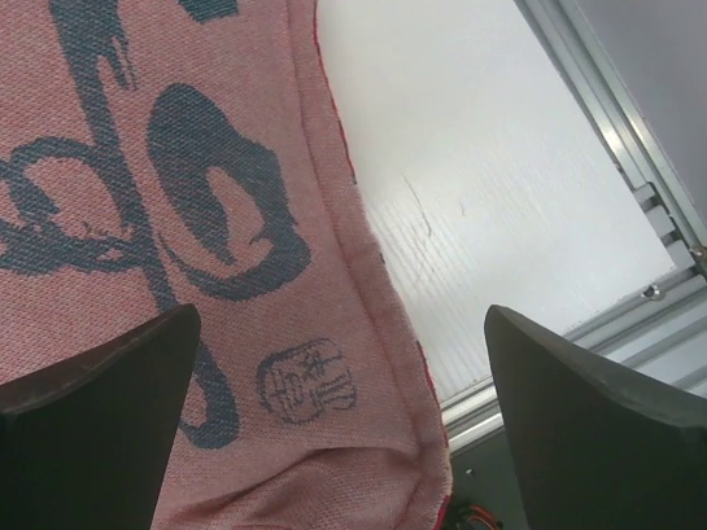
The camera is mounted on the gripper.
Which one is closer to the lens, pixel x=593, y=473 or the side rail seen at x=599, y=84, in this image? pixel x=593, y=473
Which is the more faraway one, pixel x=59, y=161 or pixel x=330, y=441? pixel x=330, y=441
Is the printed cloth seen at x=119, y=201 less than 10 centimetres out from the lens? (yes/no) no
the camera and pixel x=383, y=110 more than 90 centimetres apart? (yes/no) no
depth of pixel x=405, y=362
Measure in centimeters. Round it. 28
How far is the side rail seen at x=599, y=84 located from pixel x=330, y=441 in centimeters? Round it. 35
